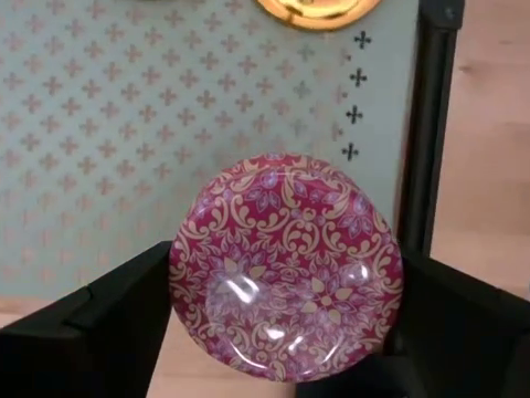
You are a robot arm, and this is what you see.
<question>Would the red-and-white patterned round tin make it through a 11 centimeters-wide passage?</question>
<answer>yes</answer>
<question>At what distance from the camera does the red-and-white patterned round tin appear? No need to be exact.</question>
<answer>From the lens, the red-and-white patterned round tin is about 9 centimeters away.</answer>
